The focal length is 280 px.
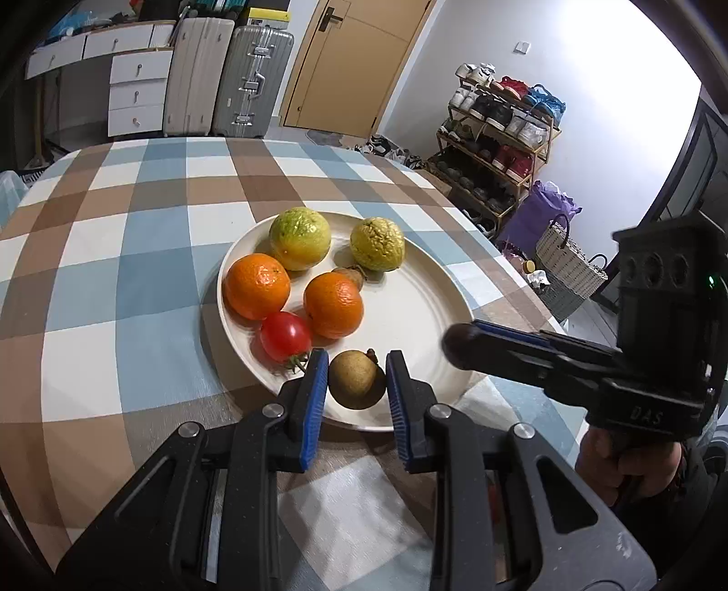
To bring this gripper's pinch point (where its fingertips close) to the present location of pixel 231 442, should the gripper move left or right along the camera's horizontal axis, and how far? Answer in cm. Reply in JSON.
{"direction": "left", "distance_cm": 3.5}

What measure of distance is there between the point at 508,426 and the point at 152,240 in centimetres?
39.5

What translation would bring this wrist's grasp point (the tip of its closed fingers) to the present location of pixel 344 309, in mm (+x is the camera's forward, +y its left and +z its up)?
(64, 8, 18)

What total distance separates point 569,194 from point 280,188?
196.7 centimetres

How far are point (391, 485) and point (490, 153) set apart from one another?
1.96 meters

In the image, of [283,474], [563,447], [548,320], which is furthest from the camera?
[548,320]

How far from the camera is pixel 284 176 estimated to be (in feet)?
1.29

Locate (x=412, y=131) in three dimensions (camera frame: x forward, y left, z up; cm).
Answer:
(257.8, -58.5, 160.5)

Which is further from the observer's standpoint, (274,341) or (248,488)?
(274,341)

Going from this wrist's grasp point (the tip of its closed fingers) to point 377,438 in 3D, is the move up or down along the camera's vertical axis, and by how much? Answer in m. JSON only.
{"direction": "down", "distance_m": 0.074}

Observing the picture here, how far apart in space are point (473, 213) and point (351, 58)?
192.2 centimetres

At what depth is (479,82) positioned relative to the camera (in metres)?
1.45

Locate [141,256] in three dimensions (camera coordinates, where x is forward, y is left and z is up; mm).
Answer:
(203, 199, 26)

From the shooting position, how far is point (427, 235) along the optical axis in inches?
16.56

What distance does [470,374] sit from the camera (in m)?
0.20

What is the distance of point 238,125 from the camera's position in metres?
1.47

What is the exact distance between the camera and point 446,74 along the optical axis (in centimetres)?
209.9

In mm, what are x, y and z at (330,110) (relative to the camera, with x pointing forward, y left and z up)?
(2438, 262, 1773)

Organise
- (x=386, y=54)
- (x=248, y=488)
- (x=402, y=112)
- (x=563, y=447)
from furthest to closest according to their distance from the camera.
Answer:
1. (x=402, y=112)
2. (x=386, y=54)
3. (x=563, y=447)
4. (x=248, y=488)

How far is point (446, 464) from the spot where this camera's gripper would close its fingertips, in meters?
0.08

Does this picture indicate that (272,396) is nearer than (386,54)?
Yes

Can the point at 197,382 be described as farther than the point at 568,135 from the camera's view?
No

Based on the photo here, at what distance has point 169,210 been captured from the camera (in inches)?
10.05

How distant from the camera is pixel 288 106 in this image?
2.19 metres

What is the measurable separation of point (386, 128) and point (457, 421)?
3.39 meters

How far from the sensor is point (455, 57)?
195.6 cm

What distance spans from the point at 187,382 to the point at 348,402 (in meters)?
0.11
